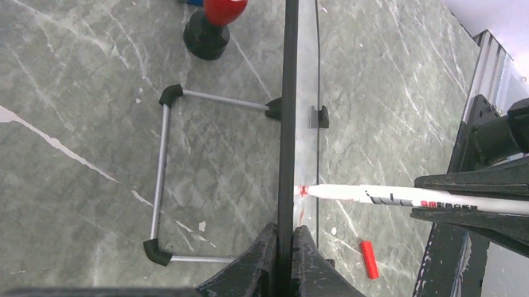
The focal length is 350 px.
(1) How far must the arm move sideways so the gripper is aligned with the red cap at x=366, y=245? In inches, please. Reply in plain English.
Solution: The left/right displacement of the red cap at x=366, y=245 relative to the tool tip is 3.0 inches right.
(2) lateral offset of the marker at x=417, y=197 from the gripper fingers? In inches, please. Reply in plain English.
Solution: Relative to the jaws, the side-to-side position of the marker at x=417, y=197 is 2.5 inches right.
(3) How far away along the pointing direction is the red cap at x=366, y=245 from the gripper fingertips? In inches, please. Reply in plain English.
Solution: The gripper's remaining advance to be level with the red cap at x=366, y=245 is 4.5 inches.
